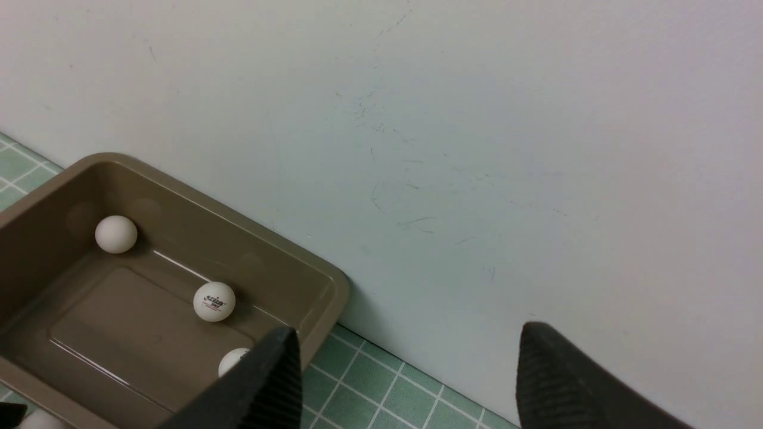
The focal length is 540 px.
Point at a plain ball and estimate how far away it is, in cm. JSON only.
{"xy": [115, 230], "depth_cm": 55.4}
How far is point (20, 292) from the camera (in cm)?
50.5
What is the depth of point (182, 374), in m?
0.510
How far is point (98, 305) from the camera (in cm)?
53.4
